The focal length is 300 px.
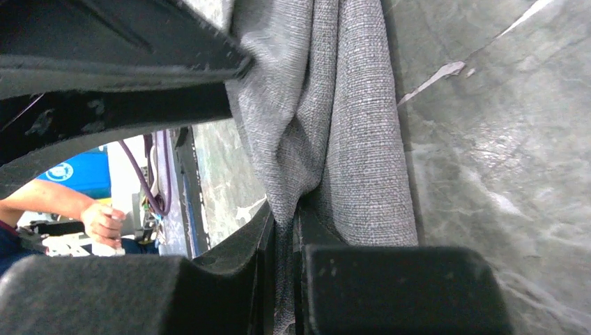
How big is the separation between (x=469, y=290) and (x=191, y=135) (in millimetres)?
386

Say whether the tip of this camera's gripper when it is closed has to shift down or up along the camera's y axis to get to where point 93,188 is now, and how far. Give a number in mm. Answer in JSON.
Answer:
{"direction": "down", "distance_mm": 142}

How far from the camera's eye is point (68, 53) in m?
0.095

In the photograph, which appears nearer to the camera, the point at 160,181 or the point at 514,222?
the point at 514,222

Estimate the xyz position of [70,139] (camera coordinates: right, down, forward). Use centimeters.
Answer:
(-9.9, -1.1, 12.8)

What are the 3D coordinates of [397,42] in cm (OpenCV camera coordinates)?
(3.4, -4.3, 10.5)

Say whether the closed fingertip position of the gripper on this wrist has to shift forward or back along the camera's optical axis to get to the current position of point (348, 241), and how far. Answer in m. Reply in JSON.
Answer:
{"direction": "back", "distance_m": 0.041}

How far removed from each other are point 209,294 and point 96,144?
12.8 cm

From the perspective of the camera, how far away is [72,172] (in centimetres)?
219.1

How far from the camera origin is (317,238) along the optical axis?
0.091m

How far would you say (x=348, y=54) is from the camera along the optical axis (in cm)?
10.5

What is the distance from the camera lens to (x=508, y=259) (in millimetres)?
79

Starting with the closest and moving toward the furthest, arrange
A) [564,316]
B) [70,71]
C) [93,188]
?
[564,316] → [70,71] → [93,188]

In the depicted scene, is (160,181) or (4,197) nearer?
(4,197)

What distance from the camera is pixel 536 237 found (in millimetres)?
74

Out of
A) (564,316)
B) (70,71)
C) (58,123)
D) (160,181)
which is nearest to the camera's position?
(564,316)

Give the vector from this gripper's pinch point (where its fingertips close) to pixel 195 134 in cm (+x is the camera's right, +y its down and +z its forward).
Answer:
(-12.3, -5.7, 21.8)

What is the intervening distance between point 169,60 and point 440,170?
0.322 ft

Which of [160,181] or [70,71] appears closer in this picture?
[70,71]

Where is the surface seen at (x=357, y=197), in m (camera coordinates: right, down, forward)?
(0.019, 0.011, 0.102)

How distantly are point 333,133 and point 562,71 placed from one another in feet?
0.220

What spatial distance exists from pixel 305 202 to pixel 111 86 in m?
0.085

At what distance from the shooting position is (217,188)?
0.301 m

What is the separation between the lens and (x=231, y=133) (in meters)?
0.255

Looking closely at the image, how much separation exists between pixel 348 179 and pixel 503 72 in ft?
0.175

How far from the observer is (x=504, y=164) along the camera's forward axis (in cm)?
7.9

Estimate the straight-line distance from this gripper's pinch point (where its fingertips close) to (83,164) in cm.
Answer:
267.8
